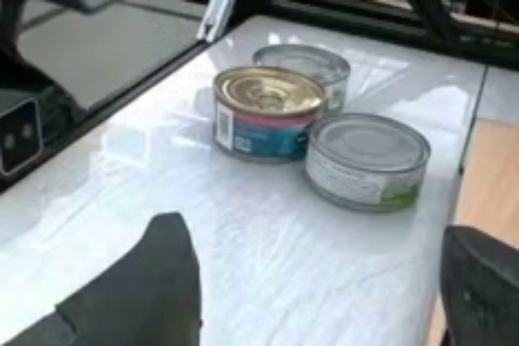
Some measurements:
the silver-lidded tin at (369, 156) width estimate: 3.1in.
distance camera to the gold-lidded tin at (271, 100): 20.8in.
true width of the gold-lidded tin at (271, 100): 3.0in.
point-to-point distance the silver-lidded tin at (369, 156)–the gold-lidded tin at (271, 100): 3.4in.
